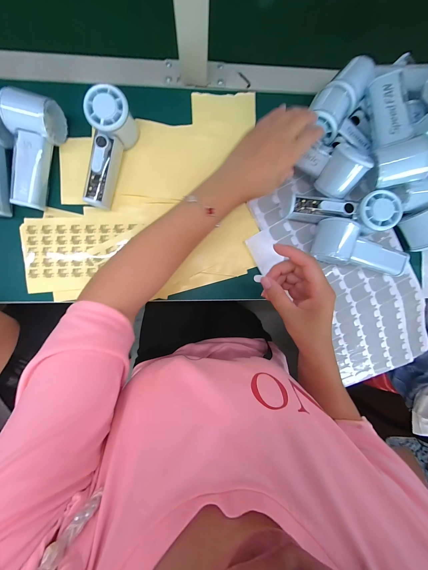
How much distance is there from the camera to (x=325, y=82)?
1.051 feet

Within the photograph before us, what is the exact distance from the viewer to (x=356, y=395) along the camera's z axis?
0.83 meters

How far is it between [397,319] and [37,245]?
61.8cm

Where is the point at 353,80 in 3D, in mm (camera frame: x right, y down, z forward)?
(208, -305, 313)

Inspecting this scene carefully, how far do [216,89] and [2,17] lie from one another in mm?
707

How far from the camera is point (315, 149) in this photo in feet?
1.01

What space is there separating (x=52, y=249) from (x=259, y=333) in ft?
1.46

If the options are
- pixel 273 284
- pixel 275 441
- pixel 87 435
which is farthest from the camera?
pixel 273 284

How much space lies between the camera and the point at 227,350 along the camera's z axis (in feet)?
1.37

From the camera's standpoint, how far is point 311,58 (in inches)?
15.60

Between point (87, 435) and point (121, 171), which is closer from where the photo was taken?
point (87, 435)

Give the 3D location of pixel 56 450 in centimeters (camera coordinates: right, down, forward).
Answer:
(-11.8, 12.5, 15.8)

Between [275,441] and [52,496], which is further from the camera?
[275,441]

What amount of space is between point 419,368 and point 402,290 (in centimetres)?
34.9

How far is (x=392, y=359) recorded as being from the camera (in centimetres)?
41.0

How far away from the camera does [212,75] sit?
0.34 meters

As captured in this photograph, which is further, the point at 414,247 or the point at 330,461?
the point at 414,247

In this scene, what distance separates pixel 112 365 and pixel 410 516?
0.895 feet

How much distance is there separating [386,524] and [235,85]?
0.55 metres

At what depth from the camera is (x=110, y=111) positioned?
0.28m

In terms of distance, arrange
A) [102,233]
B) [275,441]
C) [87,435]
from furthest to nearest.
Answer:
[102,233], [275,441], [87,435]

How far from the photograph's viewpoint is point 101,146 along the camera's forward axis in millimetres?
297

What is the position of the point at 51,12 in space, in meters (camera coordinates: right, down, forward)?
(-0.431, -0.726, 0.558)
